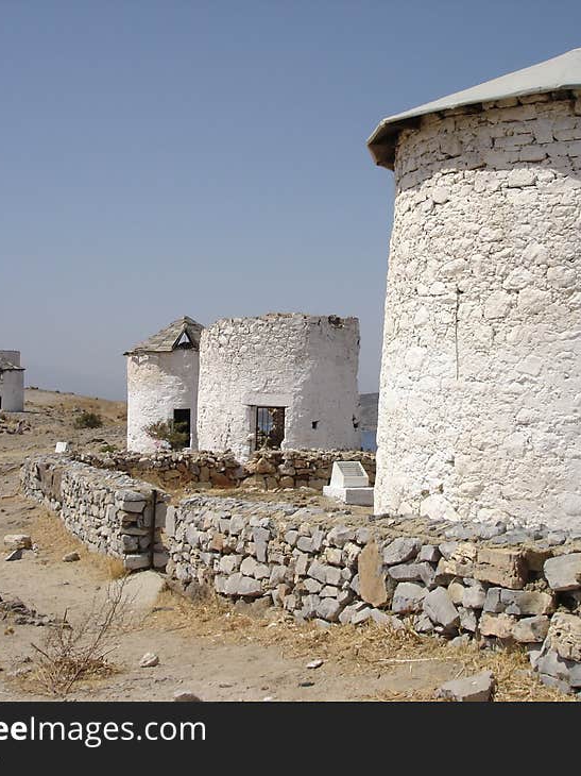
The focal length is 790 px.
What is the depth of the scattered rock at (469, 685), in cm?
465.2
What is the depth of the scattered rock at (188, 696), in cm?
497.7
